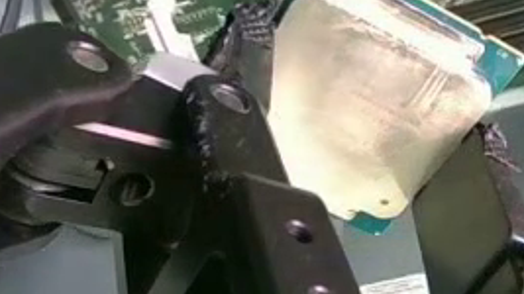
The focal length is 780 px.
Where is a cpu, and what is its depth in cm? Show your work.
Position in the image: (369, 106)
Opposite edges: (273, 45), (454, 148)
Apparent size = √((454 − 273)² + (148 − 45)²) = 208 px
Real size ≈ 4.1 cm
Distance from the camera = focal length × real size / apparent size = 780 × 4.1 / 208 = 15.4 cm
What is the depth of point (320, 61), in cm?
14.0
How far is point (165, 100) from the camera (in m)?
0.116
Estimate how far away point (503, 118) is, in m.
0.346
